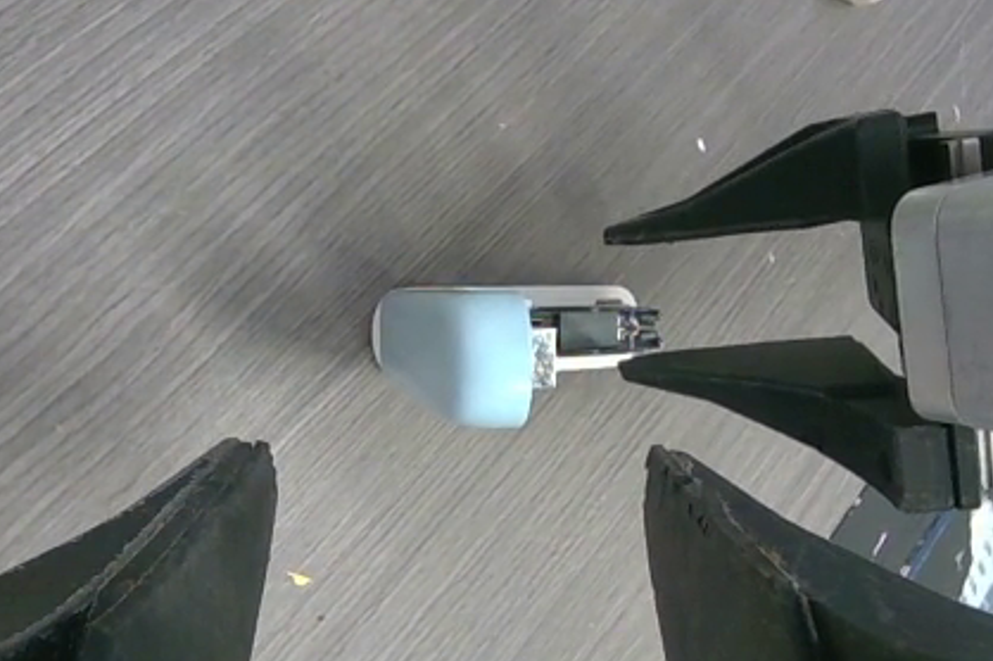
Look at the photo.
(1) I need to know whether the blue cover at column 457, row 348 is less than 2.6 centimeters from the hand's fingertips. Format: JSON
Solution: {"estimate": false}
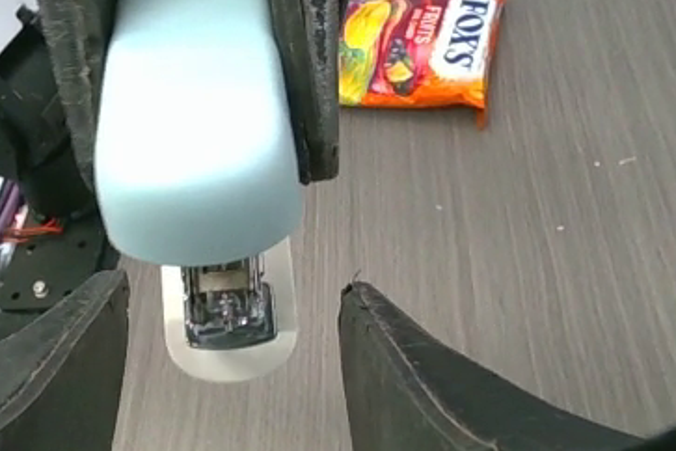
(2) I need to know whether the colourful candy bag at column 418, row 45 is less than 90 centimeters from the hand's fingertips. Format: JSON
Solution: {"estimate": true}
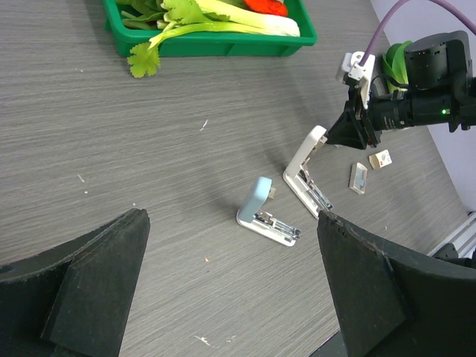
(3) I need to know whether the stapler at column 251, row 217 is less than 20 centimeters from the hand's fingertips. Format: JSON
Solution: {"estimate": false}
